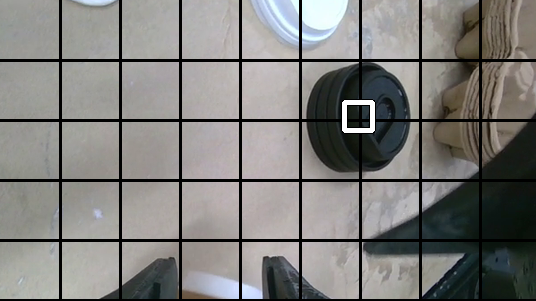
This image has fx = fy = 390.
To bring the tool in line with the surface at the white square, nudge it right.
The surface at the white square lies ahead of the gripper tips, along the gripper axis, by sixteen centimetres.
